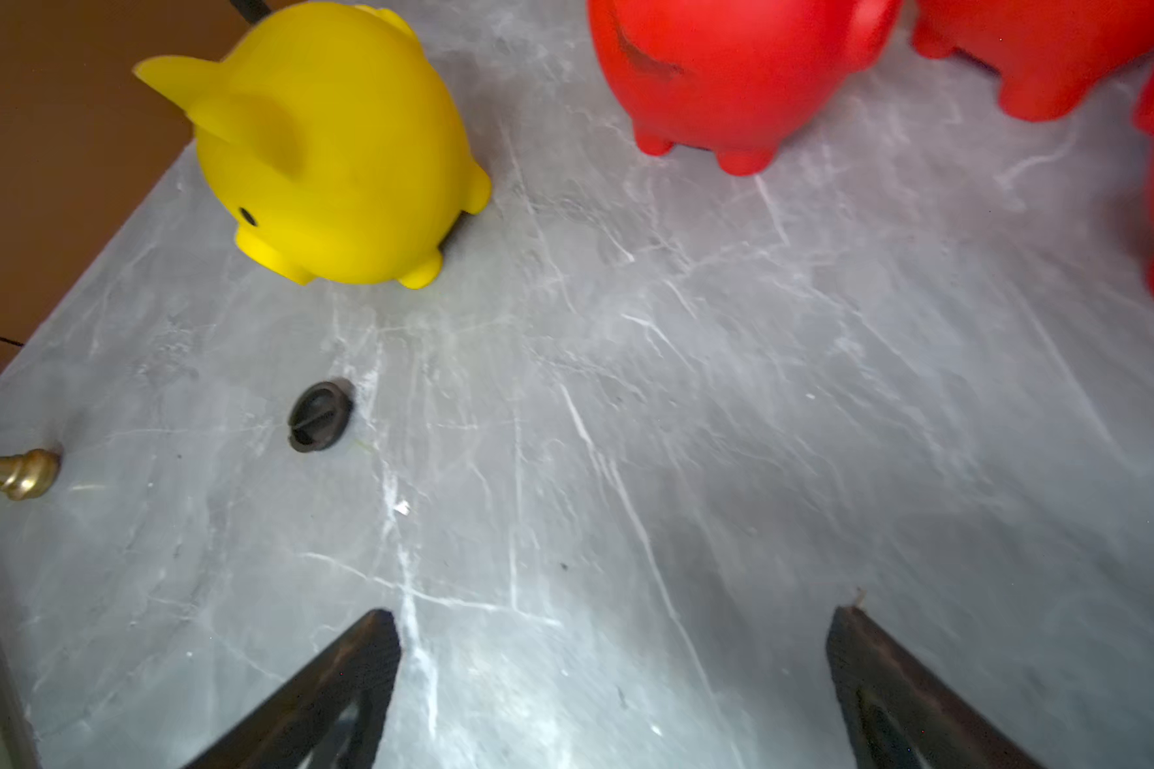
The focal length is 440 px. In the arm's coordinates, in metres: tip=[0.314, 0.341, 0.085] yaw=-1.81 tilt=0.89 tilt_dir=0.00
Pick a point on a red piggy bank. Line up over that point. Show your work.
Red piggy bank: at (720, 72)
Going straight down, the gripper lands at: (672, 610)
Offset right in the picture ≈ 0.036 m
Offset up in the picture ≈ 0.162 m
Picture right, in the arm's axes = (cos(yaw), sin(yaw)) = (cos(-1.81), sin(-1.81)) = (-0.237, -0.972)
Picture up, in the arm's axes = (-sin(yaw), cos(yaw)) = (0.972, -0.237)
Move = offset right × picture right + offset up × picture up = 0.036 × (-0.237, -0.972) + 0.162 × (0.972, -0.237) = (0.149, -0.073) m
New position = tip + move = (0.314, 0.341) + (0.149, -0.073) = (0.463, 0.268) m
Distance to move = √(0.149² + (-0.073)²) = 0.166 m
Lined up before the move (within 0.02 m)? 0.166 ≥ 0.02, so no
